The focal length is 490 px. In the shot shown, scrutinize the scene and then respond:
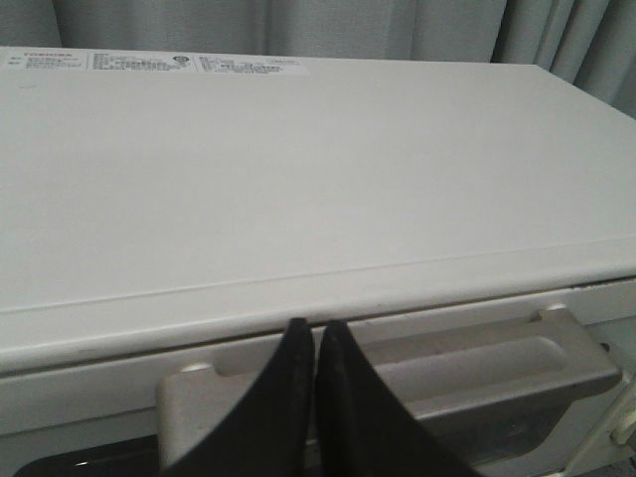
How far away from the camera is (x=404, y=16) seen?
1.314 feet

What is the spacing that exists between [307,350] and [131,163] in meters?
0.119

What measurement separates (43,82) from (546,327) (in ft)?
0.764

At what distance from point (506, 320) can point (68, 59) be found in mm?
241

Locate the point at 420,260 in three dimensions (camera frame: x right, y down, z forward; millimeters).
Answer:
(32, 13, 156)

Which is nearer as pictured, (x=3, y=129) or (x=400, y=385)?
(x=400, y=385)

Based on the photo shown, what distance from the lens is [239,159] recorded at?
197 mm

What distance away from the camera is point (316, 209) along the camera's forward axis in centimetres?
17.5

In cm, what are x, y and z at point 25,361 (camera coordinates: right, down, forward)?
(-6.4, 3.1, 10.8)

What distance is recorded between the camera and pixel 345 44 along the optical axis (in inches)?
15.59

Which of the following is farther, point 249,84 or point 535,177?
point 249,84

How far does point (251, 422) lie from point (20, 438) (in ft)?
0.277

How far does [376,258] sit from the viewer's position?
0.504 ft

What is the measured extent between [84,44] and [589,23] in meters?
0.478

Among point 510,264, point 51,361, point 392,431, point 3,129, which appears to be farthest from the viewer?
point 3,129

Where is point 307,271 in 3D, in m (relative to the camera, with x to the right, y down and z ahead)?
(-0.003, 0.015, 0.143)

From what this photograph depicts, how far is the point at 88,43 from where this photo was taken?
36.7cm

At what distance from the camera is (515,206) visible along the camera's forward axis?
0.196 meters

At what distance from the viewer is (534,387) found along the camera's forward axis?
0.459 feet

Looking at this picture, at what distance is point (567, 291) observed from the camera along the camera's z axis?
0.536 ft

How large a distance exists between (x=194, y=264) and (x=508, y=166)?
0.154m

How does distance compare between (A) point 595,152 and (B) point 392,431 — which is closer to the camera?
(B) point 392,431

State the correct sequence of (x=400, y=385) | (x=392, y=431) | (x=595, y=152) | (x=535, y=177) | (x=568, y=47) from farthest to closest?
(x=568, y=47) > (x=595, y=152) > (x=535, y=177) > (x=400, y=385) > (x=392, y=431)
